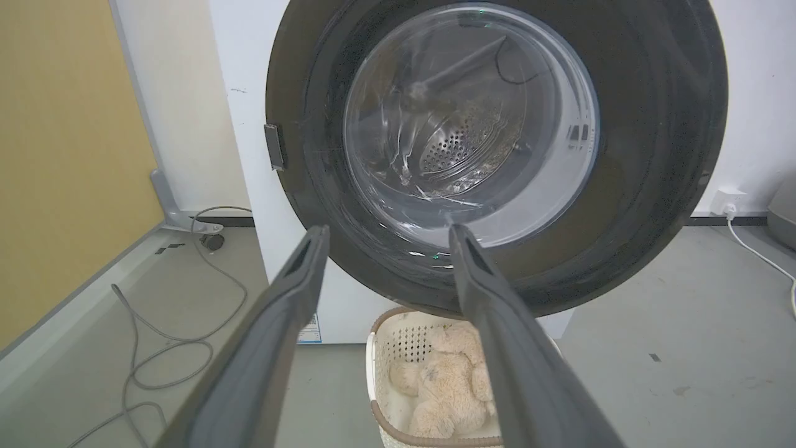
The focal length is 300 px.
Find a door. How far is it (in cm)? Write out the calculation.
Location: (652, 156)
Opposite edges: (270, 158), (717, 158)
Span in pixels = 717 - 270 = 447 px
Real span ≈ 48.1 cm
Depth = focal length × real span / span in pixels = 300 × 48.1 / 447 = 32.3 cm
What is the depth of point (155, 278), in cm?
86.8
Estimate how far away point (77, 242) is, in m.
0.704
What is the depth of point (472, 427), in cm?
47.7
